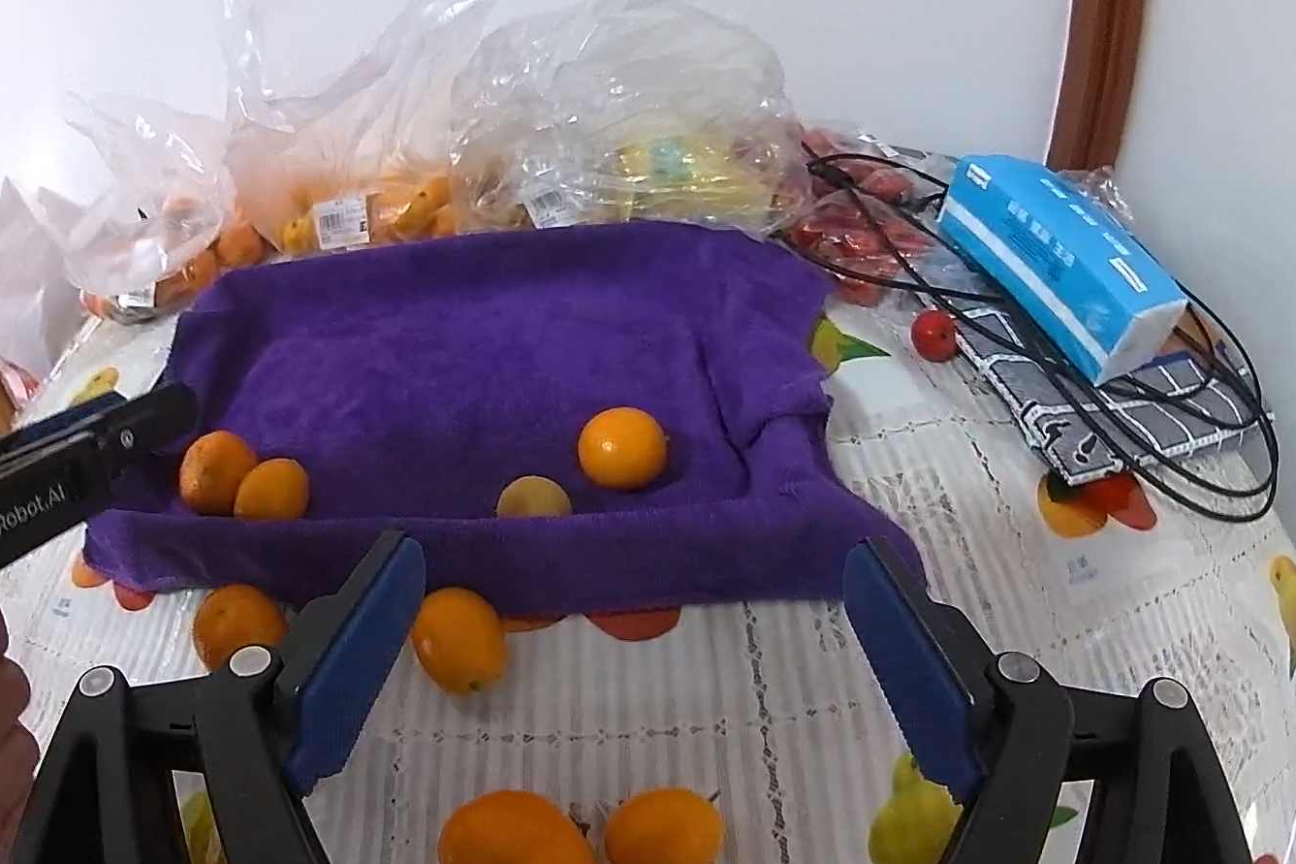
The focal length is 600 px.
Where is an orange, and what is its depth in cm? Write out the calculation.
Position in the image: (620, 440)
Endpoints: (578, 448), (667, 448)
Size in pixels = 667 - 578 = 89 px
True size: about 3.5 cm
Depth = focal length * true size / size in pixels = 600 * 3.5 / 89 = 23.6 cm
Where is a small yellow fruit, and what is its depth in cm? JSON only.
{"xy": [663, 834], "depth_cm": 12.6}
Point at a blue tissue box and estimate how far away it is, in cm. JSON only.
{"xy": [1067, 261], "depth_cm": 25.4}
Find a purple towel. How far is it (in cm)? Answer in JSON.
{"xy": [426, 374], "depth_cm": 29.8}
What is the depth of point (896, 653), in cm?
8.3
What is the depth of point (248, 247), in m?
0.40
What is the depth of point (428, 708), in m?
0.18
